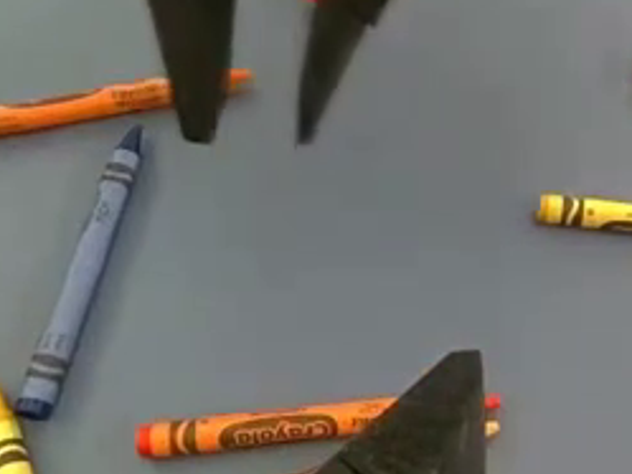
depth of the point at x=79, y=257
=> 244 millimetres
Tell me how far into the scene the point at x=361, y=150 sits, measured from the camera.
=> 261 millimetres
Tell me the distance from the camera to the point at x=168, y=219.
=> 255 millimetres
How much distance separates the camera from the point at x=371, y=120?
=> 267 millimetres
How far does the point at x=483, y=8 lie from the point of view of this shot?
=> 287 millimetres
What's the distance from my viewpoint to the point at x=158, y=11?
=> 192 millimetres
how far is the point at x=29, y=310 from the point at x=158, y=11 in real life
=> 97 millimetres
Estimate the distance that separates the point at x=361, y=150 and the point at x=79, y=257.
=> 85 millimetres
